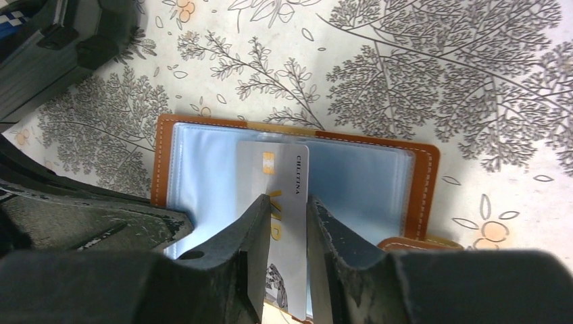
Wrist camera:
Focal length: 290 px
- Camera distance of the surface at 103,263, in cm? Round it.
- 3 centimeters
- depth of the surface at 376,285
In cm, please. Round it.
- 4 centimeters
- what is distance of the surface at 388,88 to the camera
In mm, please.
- 138 millimeters
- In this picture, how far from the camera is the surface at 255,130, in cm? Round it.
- 16 centimeters
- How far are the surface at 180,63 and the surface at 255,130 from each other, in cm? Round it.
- 7 centimeters
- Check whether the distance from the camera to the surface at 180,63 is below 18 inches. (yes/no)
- yes
